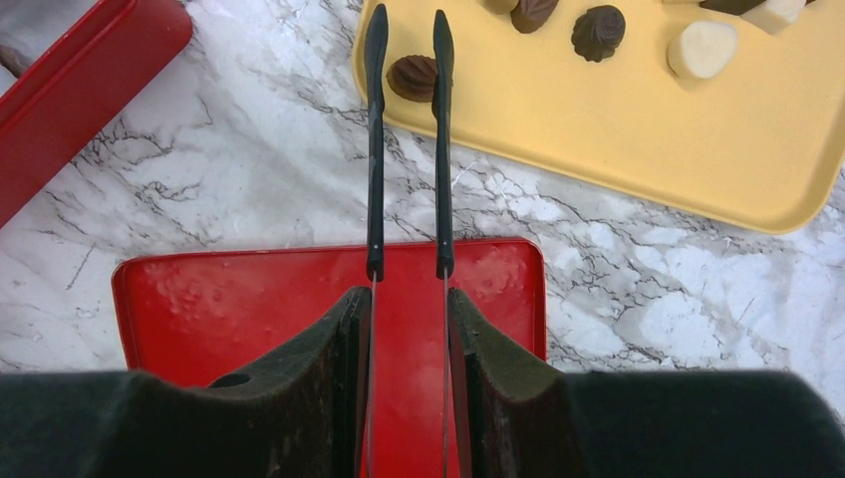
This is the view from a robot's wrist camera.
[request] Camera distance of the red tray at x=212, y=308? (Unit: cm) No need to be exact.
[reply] Approx. 25 cm.
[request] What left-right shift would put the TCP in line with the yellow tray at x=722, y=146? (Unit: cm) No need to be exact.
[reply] Right: 19 cm.
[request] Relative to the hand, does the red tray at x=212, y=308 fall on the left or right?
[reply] Left.
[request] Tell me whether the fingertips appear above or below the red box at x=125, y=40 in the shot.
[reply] Below.
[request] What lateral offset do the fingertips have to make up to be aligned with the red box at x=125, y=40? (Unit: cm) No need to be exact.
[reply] Left: 13 cm.
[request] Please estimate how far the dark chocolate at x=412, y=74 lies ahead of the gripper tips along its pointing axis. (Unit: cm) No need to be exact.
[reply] Approx. 13 cm.
